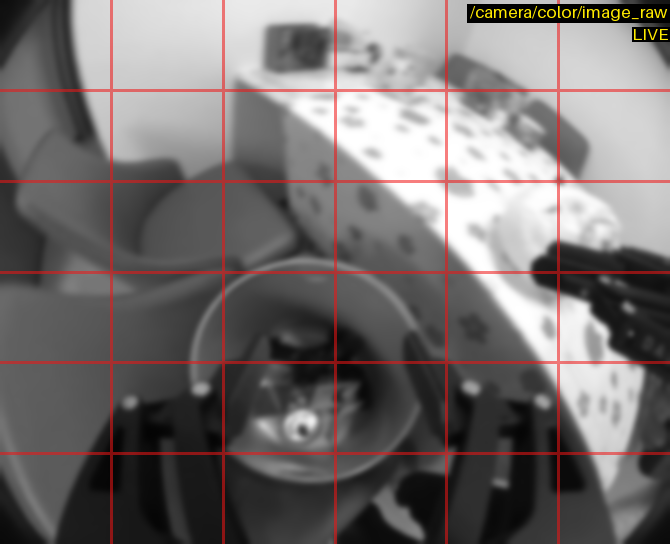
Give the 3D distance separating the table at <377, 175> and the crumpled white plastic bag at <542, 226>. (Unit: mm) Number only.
248
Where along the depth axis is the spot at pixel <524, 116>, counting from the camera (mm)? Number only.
567
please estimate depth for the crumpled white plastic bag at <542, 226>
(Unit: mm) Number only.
237
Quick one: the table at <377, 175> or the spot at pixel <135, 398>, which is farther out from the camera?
table at <377, 175>
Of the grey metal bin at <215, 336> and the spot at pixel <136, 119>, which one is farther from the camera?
spot at pixel <136, 119>
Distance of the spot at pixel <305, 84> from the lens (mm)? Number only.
576
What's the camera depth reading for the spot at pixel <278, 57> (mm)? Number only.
576
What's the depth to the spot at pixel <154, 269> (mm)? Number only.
393
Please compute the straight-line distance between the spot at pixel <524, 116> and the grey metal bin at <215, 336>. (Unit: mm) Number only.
993
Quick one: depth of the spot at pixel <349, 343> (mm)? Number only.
453
